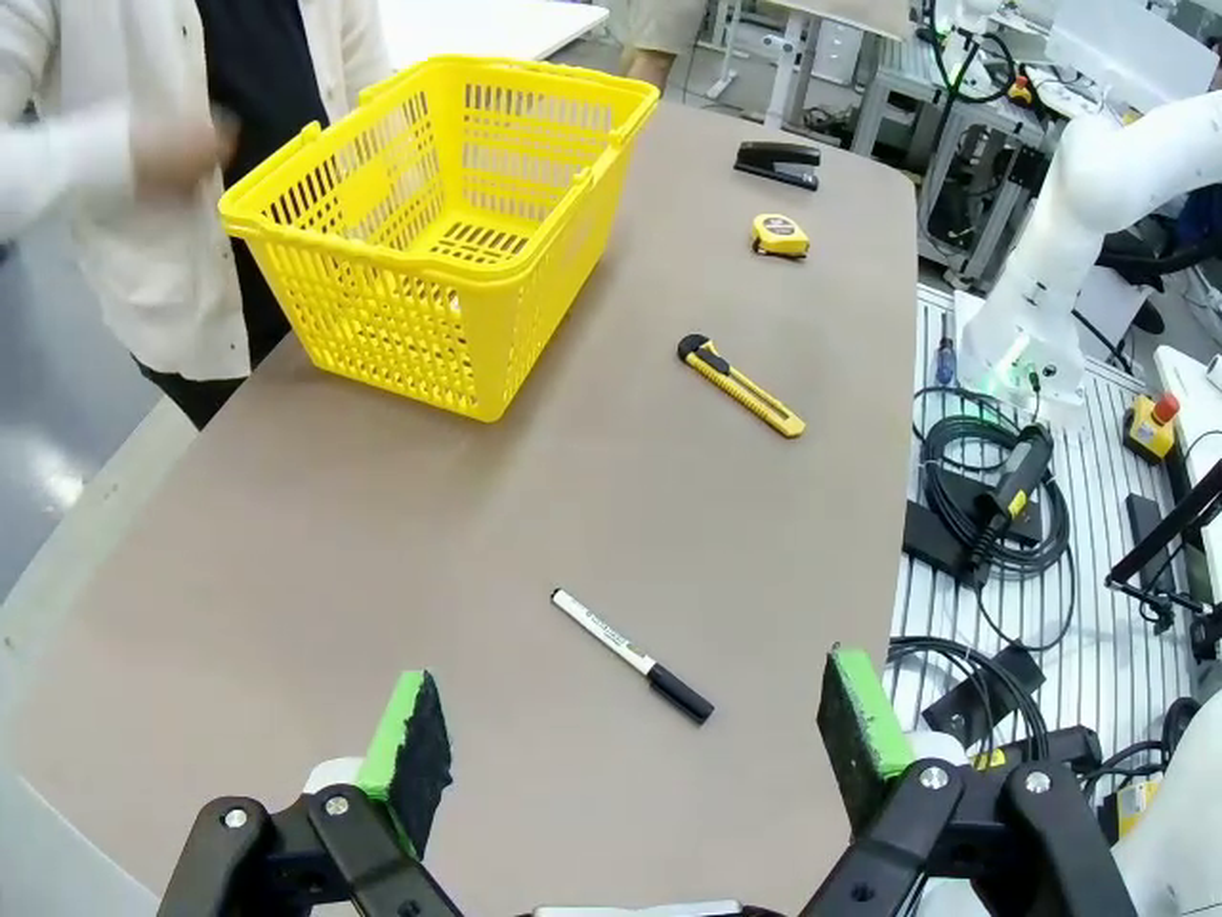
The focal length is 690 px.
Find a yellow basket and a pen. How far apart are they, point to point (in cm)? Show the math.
Yellow basket: pixel (426, 234), depth ~ 71.0 cm
Pen: pixel (659, 677), depth ~ 44.4 cm
Difference across the image ~ 45.7 cm
Depth difference = 71.0 - 44.4 = 26.6 cm
Total distance = sqrt(difference across the image**2 + depth difference**2) = sqrt(45.7**2 + 26.6**2) = 52.9 cm
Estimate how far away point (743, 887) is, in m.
0.37
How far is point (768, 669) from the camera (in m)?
0.46
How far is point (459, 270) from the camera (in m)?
0.40
